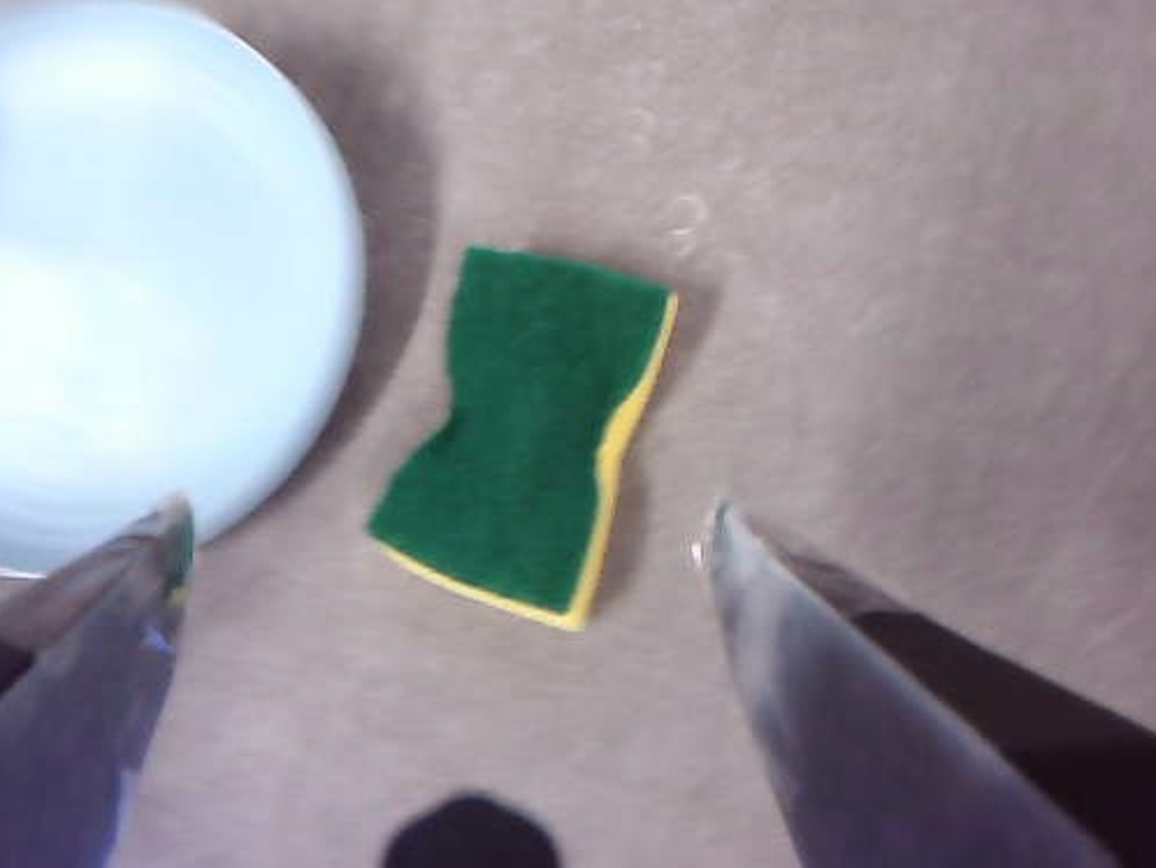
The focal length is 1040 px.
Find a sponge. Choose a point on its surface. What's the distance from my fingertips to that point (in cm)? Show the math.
Where the fingertips would meet: at (453, 528), depth ≈ 13.4 cm
Sponge: at (530, 430), depth ≈ 30.5 cm
Ahead = object depth − fingertip depth = 30.5 − 13.4 = 17.1 cm
Right of the fingertips ≈ 2.2 cm
Down from the fingertips ≈ 0.5 cm
Total distance = √(ahead² + right² + down²) = √(17.1² + 2.2² + 0.5²) = 17.2 cm
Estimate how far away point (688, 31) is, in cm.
37.0
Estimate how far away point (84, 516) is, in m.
0.373
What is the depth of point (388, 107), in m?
0.405
